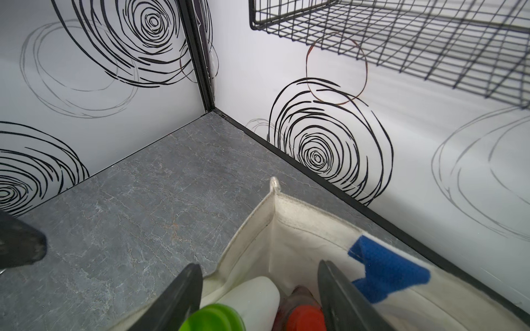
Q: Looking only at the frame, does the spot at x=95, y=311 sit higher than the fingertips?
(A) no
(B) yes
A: (A) no
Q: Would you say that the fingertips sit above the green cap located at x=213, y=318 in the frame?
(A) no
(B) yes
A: (B) yes
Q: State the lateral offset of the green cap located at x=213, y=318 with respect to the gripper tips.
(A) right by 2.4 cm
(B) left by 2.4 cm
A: (B) left by 2.4 cm
